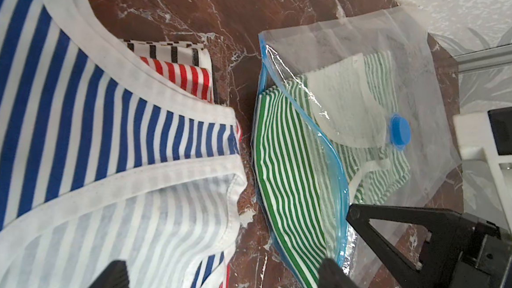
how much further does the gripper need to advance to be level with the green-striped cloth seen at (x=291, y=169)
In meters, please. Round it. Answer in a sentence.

Only counting the approach direction, the green-striped cloth seen at (x=291, y=169) is forward of the fingertip plane by 0.19m.

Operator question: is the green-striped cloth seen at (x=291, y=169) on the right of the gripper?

yep

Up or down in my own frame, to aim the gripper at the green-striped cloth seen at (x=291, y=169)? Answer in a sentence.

In the gripper's own frame, pointing straight at the green-striped cloth seen at (x=291, y=169) requires the gripper to move down.

